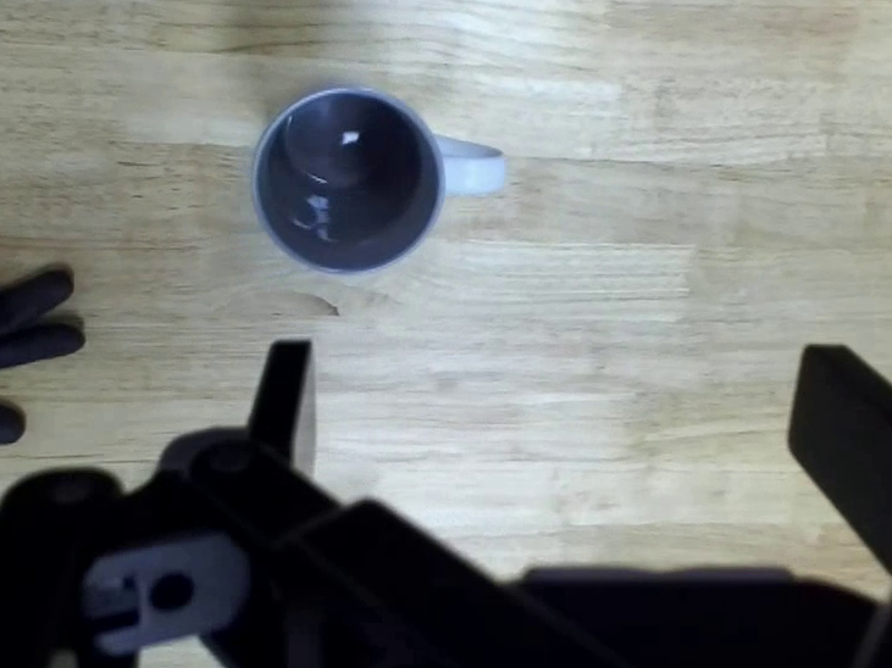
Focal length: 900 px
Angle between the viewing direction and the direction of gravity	25°
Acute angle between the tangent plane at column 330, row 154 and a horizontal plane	2°
